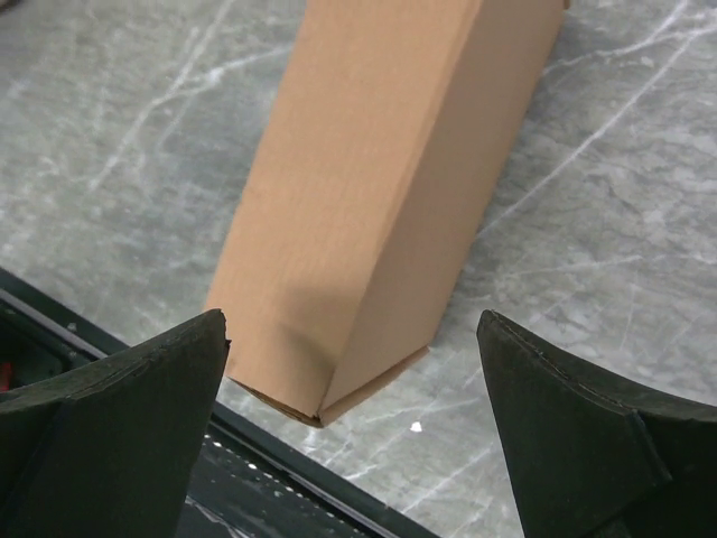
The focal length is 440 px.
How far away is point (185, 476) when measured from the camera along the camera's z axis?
117 mm

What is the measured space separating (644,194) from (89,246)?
1.569 ft

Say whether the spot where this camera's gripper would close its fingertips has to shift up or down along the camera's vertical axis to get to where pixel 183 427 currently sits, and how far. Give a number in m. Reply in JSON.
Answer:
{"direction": "down", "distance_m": 0.024}

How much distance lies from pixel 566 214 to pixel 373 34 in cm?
21.3

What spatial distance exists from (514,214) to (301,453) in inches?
10.48

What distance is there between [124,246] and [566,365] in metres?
0.419

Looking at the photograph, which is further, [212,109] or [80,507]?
[212,109]

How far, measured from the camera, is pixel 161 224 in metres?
0.401

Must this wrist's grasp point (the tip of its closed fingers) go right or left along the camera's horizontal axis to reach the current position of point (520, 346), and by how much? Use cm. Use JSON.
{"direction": "right", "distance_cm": 4.4}

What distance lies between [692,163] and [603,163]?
56mm

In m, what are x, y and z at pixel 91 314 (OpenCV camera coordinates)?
(-0.269, 0.047, 0.426)

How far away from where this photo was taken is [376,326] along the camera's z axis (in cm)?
19.8

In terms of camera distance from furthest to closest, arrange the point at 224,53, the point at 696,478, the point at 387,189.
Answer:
the point at 224,53, the point at 387,189, the point at 696,478

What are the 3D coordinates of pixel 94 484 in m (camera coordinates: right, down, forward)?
(-0.049, 0.040, 0.079)

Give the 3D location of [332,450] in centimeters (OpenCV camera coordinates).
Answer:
(-2.9, 15.5, 37.2)

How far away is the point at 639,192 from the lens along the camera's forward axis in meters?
0.305

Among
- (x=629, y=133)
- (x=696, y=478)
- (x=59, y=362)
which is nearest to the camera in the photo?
(x=696, y=478)

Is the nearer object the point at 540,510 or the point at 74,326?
the point at 540,510

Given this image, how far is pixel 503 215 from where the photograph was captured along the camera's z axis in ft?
1.076

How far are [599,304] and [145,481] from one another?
0.309 metres

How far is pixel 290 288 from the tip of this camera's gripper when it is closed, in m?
0.037

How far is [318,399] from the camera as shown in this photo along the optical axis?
17.2 cm

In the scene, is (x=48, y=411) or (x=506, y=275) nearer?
(x=48, y=411)

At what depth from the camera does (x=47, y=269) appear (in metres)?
0.437

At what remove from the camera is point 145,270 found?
408mm

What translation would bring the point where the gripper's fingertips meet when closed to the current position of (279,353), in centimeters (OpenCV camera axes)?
(-3.0, 1.6, 2.6)

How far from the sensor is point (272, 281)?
17.7 centimetres
